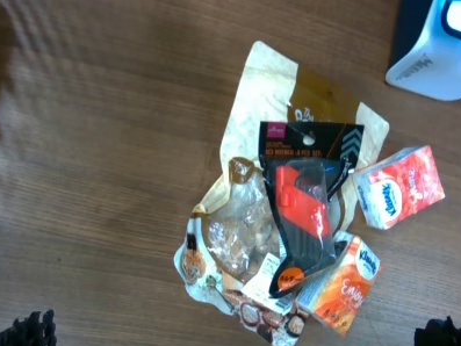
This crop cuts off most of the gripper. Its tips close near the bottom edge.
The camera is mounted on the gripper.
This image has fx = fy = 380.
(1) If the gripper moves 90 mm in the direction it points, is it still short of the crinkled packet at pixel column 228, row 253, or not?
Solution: yes
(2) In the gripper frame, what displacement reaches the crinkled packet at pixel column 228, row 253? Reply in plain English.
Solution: Move 3 mm left, 87 mm down and 176 mm forward.
